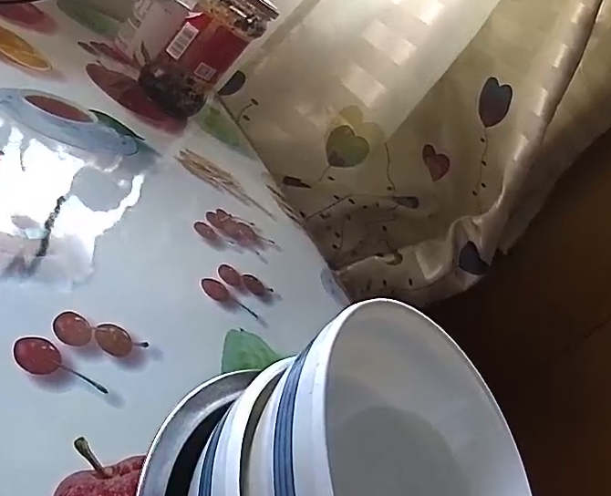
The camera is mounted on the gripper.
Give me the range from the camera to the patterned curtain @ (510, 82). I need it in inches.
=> Estimated at 25.5 inches.
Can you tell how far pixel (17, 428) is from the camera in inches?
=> It's roughly 6.5 inches from the lens.
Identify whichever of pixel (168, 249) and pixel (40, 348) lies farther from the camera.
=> Probably pixel (168, 249).
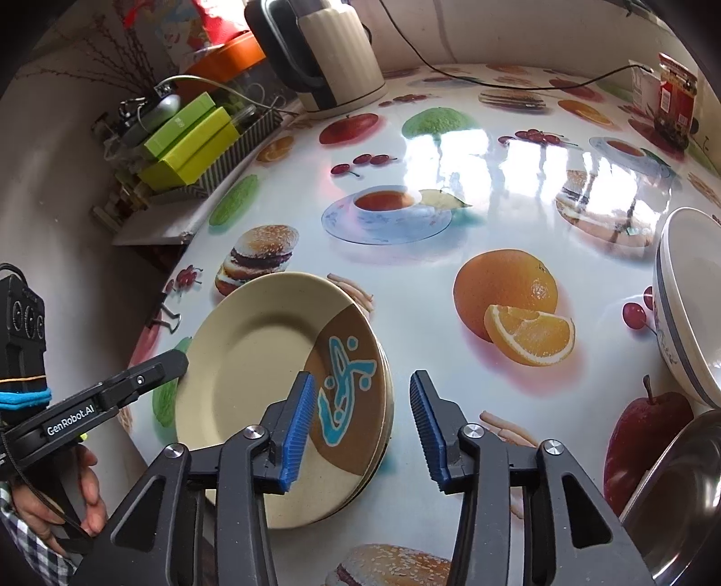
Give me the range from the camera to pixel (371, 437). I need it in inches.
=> Estimated at 4.3 inches.
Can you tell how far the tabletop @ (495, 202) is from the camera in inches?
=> It's roughly 7.0 inches from the lens.
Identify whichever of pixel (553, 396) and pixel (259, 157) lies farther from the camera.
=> Probably pixel (259, 157).
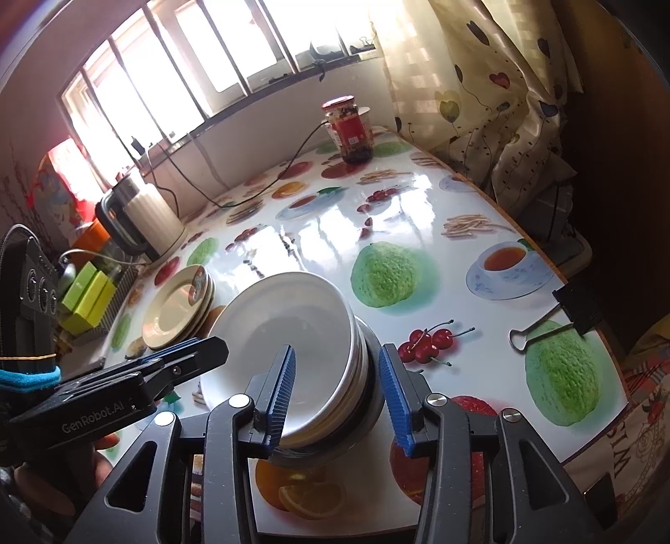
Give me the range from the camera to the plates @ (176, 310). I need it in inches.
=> Estimated at 13.0 inches.
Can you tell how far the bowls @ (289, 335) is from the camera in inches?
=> It's roughly 6.8 inches from the lens.
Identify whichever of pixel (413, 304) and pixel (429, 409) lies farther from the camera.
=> Probably pixel (413, 304).
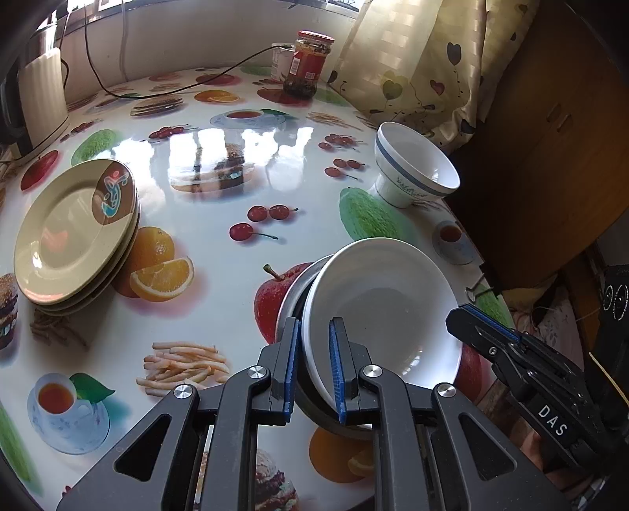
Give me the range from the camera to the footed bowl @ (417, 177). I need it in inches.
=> Estimated at 8.1 inches.
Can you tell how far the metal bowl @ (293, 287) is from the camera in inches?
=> It's roughly 5.6 inches from the lens.
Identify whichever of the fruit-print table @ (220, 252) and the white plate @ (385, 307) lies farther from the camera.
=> Probably the fruit-print table.
